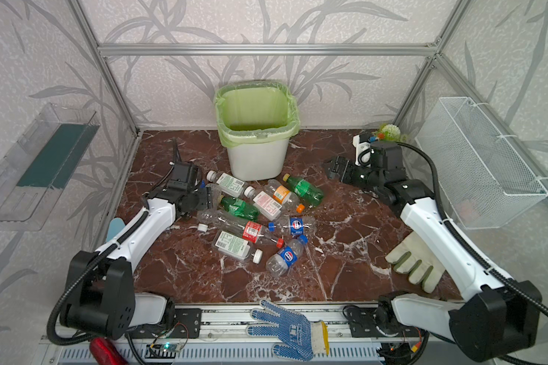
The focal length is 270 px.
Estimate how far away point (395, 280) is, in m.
0.834
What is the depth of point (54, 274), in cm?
78.5
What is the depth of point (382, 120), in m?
1.268
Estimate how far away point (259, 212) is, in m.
0.953
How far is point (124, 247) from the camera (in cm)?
46.6
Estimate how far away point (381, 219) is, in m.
0.957
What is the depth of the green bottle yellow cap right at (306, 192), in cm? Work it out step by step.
Edge pixels: (288, 183), (323, 201)
True span ≈ 13.7 cm
Span in pixels = √((323 - 288)² + (201 - 183)²) = 39 px
Distance = focal length · true span / span in pixels = 270 · 13.7 / 39 = 94.8 cm
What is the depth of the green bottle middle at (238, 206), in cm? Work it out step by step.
Edge pixels: (219, 197), (258, 216)
True span ≈ 16.0 cm
Span in pixels = √((258 - 219)² + (216 - 197)²) = 43 px
Distance = focal length · true span / span in pixels = 270 · 16.0 / 43 = 100.5 cm
